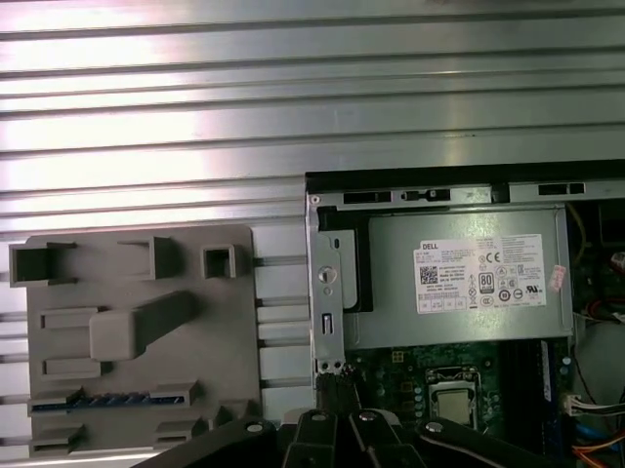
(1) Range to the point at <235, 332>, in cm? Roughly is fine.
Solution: 37 centimeters
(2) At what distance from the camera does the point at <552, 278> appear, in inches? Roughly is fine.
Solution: 9 inches
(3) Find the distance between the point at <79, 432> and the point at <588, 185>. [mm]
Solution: 453 millimeters
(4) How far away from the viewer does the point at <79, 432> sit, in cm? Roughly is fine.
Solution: 36 centimeters
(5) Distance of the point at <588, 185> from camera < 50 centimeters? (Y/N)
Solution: Y
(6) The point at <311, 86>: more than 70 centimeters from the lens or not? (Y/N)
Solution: N
